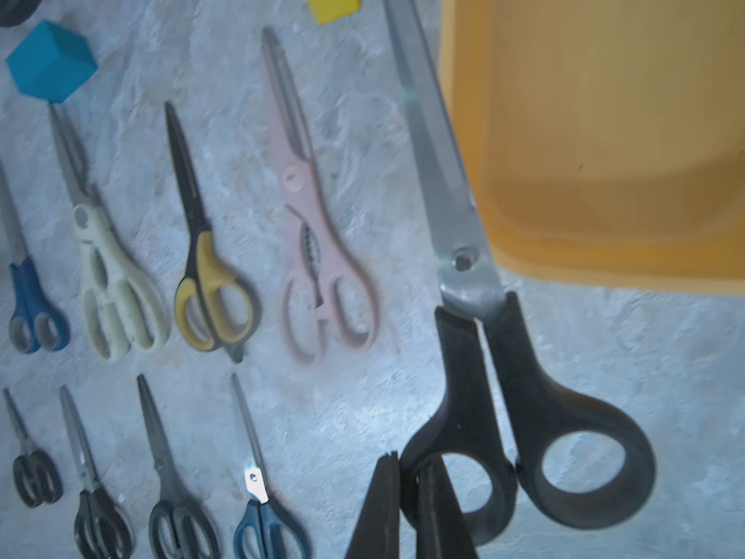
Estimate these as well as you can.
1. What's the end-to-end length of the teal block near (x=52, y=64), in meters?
0.059 m
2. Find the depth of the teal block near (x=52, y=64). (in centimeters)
24.6 cm
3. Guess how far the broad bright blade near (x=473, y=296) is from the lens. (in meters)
0.085 m
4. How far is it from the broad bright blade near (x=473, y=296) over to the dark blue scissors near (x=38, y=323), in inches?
17.2 in
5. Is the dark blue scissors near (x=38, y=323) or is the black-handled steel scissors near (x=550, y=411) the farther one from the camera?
The dark blue scissors
